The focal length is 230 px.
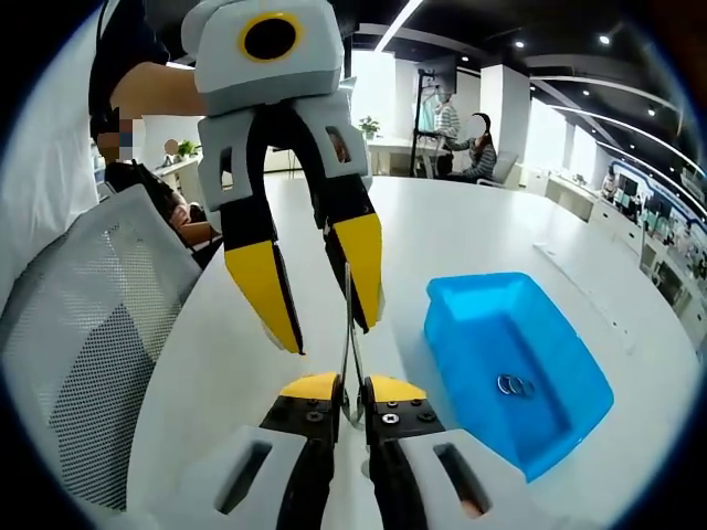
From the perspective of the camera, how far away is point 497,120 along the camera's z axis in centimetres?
278.0

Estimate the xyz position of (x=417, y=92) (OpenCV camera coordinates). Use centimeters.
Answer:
(50.1, -143.8, 143.6)

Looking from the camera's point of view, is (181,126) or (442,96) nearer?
(442,96)

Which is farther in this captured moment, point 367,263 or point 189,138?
point 189,138

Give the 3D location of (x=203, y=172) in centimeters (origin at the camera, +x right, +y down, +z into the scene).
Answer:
(-7.1, -4.5, 8.6)

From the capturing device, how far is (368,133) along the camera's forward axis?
8.866 ft

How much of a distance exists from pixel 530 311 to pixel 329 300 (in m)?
0.208

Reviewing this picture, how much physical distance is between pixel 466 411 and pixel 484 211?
0.497 metres

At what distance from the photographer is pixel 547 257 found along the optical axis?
0.325 metres

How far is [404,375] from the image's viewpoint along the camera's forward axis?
16.7cm

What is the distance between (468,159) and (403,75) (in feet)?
8.478

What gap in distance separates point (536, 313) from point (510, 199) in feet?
2.093

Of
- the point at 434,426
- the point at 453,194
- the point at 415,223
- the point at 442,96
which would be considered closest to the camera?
the point at 434,426

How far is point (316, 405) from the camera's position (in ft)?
0.245

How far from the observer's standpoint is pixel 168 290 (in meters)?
0.218

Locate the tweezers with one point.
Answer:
(350,332)

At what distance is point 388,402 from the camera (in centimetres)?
8.1

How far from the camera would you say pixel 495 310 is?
209 millimetres
